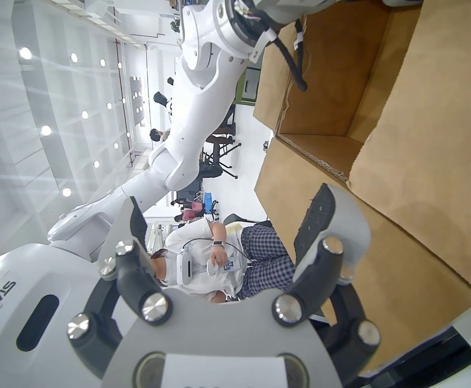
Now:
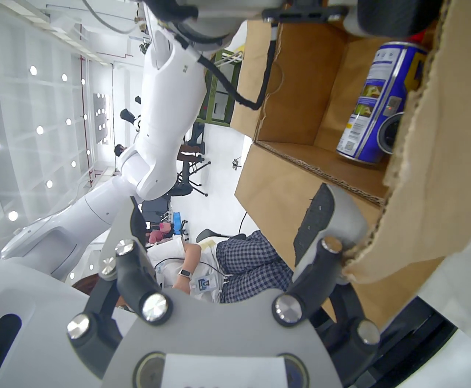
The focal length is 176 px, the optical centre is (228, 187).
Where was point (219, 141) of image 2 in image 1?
[249, 122]
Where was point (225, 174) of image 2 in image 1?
[255, 157]
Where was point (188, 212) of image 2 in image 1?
[219, 193]
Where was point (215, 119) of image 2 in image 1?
[246, 98]
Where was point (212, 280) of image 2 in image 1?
[236, 261]
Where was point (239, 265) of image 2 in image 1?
[263, 251]
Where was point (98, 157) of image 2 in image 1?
[136, 139]
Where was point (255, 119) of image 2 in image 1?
[278, 110]
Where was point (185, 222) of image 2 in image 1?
[216, 202]
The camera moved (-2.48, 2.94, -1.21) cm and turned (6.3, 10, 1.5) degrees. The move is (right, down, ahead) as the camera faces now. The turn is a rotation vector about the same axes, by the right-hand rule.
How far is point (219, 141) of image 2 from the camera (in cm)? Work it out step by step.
Same point in image 1: (249, 122)
Lens distortion: small
With the camera's turn undone = (249, 122) rotated by (-6.3, -10, -1.5) degrees = (217, 143)
Disparity in x = 217 − 219 = -2 px, too small to triangulate
Depth by eye ≈ 265.8 cm
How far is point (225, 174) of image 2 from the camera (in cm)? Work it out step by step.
Same point in image 1: (255, 157)
Lens distortion: small
With the camera's turn undone = (255, 157) rotated by (-6.3, -10, -1.5) degrees = (223, 177)
Disparity in y = 177 − 174 = 3 px, too small to triangulate
Depth by eye ≈ 241.0 cm
